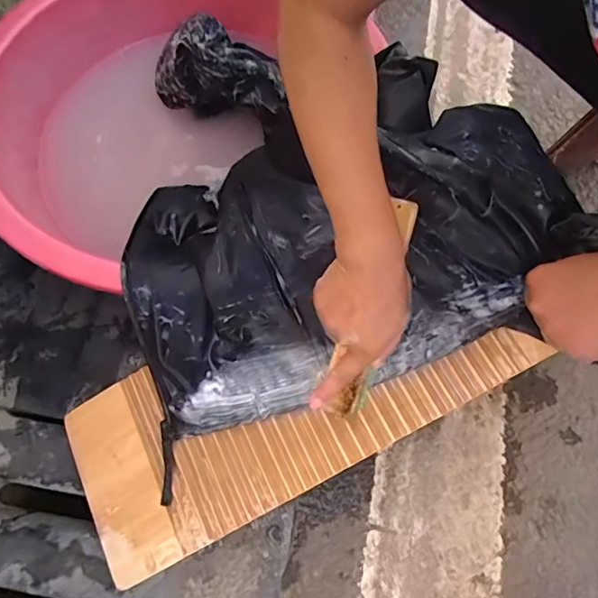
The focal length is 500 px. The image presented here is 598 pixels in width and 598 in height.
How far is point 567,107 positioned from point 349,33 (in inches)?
24.05

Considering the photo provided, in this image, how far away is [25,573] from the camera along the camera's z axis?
566 mm

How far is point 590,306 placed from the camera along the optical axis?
0.365 metres

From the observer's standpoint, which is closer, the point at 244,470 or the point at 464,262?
the point at 464,262

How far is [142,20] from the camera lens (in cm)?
71.8

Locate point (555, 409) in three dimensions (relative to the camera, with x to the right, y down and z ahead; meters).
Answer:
(0.316, 0.135, 0.632)

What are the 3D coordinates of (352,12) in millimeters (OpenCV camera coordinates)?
(36, -193, 325)

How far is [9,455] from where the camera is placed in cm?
60.7

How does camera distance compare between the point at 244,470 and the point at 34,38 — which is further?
the point at 34,38

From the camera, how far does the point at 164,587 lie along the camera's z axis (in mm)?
562

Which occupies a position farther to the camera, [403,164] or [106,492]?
[106,492]

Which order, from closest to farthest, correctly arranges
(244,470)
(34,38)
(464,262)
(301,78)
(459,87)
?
1. (301,78)
2. (464,262)
3. (244,470)
4. (34,38)
5. (459,87)

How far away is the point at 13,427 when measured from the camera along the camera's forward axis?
61.8cm

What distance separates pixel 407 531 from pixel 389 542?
0.077 ft

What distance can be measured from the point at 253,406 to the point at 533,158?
1.208 feet

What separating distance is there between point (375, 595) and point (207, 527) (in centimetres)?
19.7

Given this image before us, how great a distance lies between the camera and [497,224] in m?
0.434

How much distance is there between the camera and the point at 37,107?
27.47 inches

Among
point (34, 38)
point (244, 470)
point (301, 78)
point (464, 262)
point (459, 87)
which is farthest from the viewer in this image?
point (459, 87)

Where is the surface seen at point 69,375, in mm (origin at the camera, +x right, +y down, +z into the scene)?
(-283, 94, 634)

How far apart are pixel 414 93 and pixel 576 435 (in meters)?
0.450

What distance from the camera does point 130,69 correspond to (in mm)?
771

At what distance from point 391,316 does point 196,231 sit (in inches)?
11.27
